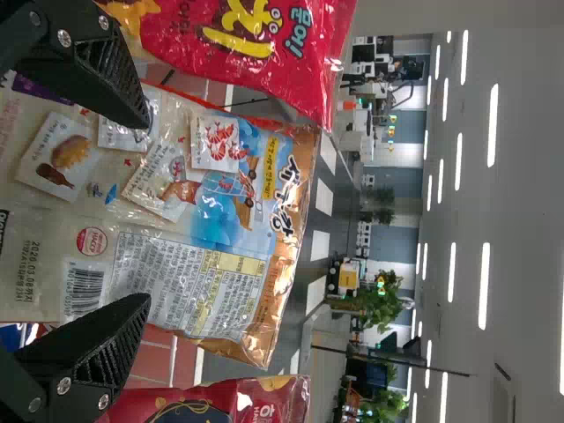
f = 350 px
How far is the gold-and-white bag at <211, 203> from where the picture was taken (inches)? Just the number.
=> 8.1
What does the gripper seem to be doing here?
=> It seems to be picking up or handling a snack bag from among other packets.
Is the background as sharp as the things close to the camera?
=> No, the background looks softer and less detailed than the nearby packaging.
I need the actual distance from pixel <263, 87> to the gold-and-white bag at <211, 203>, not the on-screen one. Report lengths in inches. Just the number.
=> 3.2
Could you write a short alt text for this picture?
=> A black two-fingered gripper around a snack bag with Korean text, with other colourful packets nearby and a large bright room behind, all seen sideways.
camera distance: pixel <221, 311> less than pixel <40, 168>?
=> nope
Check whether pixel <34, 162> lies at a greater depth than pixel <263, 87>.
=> nope
